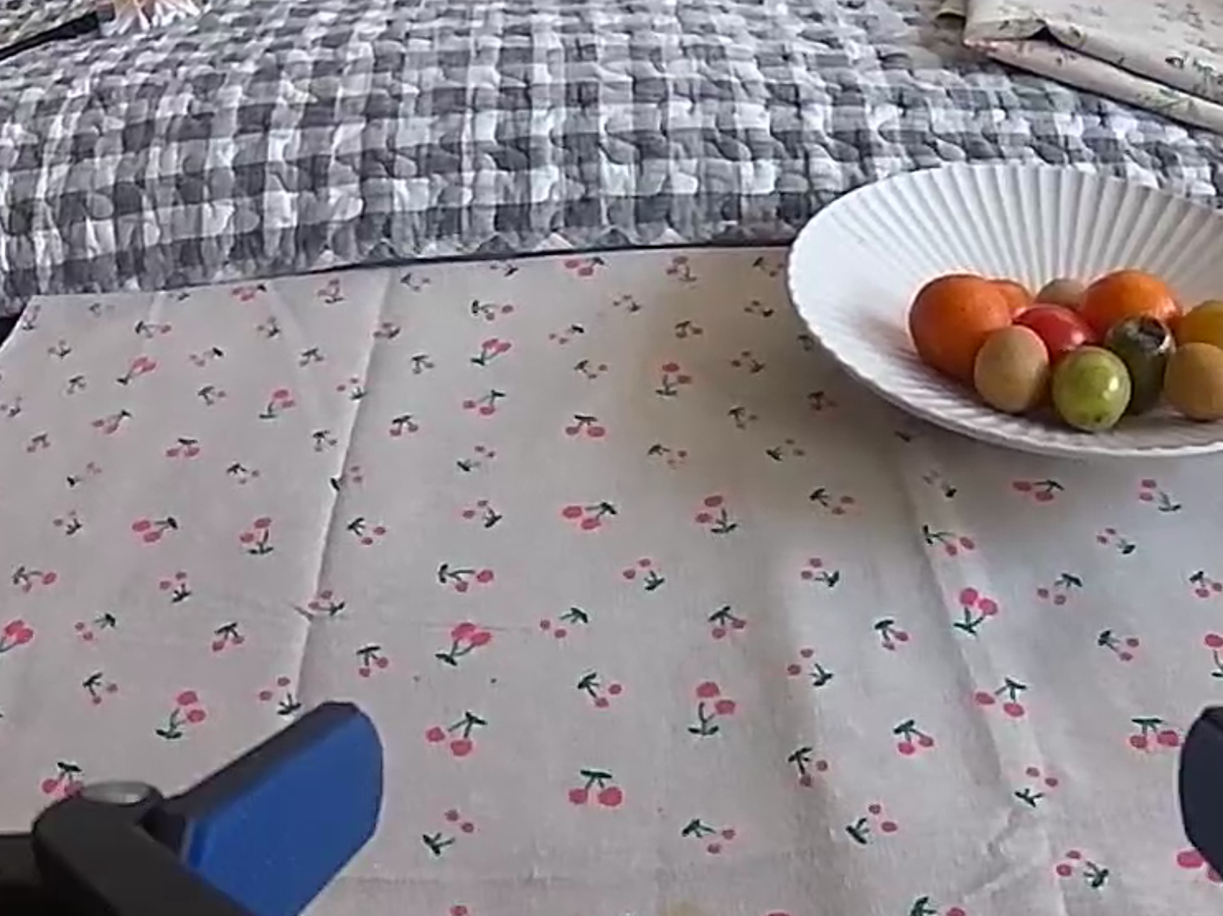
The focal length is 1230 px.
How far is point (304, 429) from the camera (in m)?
0.442
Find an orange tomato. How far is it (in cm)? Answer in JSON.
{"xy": [1111, 297], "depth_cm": 45.2}
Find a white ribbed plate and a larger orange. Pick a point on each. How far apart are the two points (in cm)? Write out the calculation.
White ribbed plate: at (874, 244), depth ≈ 50.2 cm
Larger orange: at (956, 312), depth ≈ 43.4 cm
Offset in the image plane ≈ 4.2 cm
Depth offset = 50.2 - 43.4 = 6.8 cm
Distance = sqrt(offset in the image plane^2 + depth offset^2) = sqrt(4.2^2 + 6.8^2) = 8.0 cm
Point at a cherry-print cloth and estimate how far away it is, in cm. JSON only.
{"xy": [782, 714], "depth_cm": 33.8}
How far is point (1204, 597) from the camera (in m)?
0.379
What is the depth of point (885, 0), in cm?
71.8
